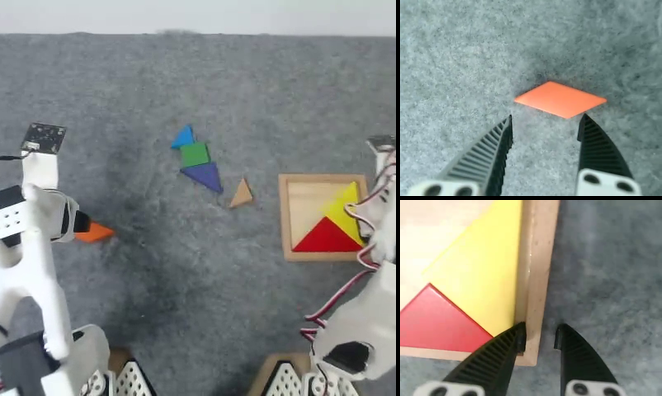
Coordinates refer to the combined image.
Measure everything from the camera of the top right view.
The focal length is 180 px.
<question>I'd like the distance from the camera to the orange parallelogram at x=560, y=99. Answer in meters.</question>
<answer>about 0.153 meters</answer>
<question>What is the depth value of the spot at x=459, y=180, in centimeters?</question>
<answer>about 7.6 centimeters</answer>
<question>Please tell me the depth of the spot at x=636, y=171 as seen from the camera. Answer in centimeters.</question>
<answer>about 16.9 centimeters</answer>
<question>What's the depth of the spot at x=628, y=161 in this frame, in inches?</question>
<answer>about 6.6 inches</answer>
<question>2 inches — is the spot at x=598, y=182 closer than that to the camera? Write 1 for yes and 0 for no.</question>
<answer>0</answer>
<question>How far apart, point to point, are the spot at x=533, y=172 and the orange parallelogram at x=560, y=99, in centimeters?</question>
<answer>about 7.8 centimeters</answer>
